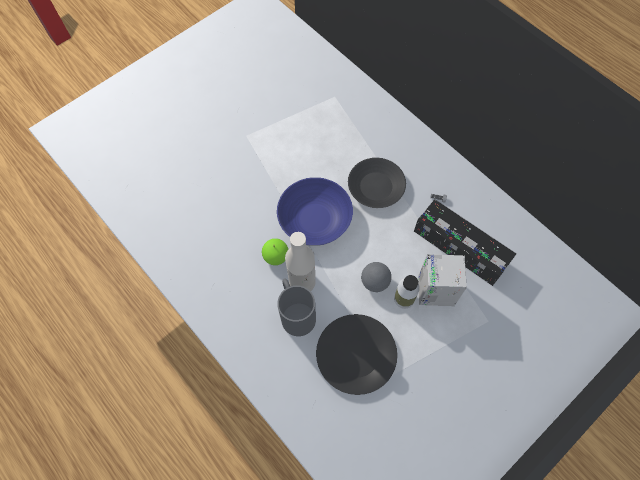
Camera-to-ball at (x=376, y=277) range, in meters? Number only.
1.22
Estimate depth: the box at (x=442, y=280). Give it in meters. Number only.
1.15
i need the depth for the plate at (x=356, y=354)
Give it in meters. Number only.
1.21
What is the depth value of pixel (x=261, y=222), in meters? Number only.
1.35
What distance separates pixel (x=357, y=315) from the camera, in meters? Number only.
1.23
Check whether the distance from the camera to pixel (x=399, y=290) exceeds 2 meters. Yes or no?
no
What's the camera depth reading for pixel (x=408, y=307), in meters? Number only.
1.25
